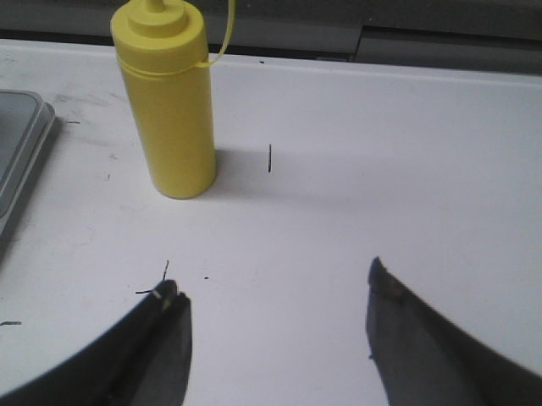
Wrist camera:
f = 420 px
Seen from the wrist camera, the bottle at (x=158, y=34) is offset from the fingertips by 2.9 inches left.
With respect to the gripper tips, the lateral displacement of the scale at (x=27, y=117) is 9.0 inches left.
To be level with the bottle, the gripper must still advance 7.1 inches.
The gripper's vertical error to the bottle, expressed in its own frame, is 2.8 inches up.
Along where the gripper points, the separation between its tips and the scale is 11.4 inches.
